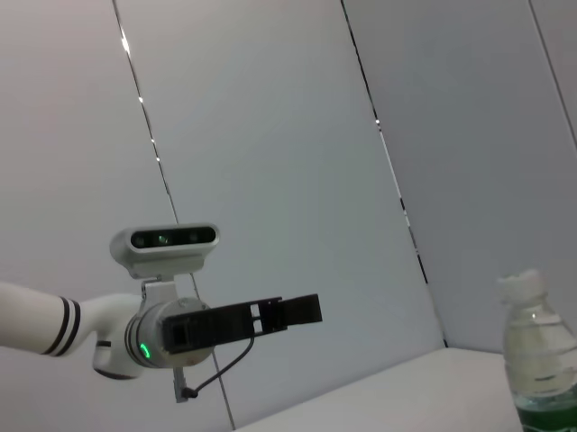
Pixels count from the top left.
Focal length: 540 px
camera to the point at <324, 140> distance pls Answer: 0.976 meters
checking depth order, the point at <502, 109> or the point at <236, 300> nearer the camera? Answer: the point at <502, 109>
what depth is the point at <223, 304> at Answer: 0.899 meters
